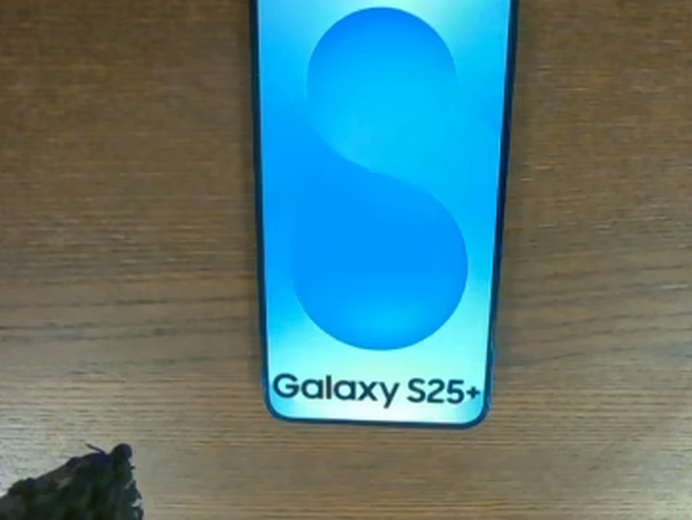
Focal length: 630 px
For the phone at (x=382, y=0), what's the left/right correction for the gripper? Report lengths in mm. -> 14 mm to the left
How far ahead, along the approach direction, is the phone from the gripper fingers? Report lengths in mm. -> 122 mm
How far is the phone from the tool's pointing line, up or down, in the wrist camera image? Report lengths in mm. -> 64 mm up
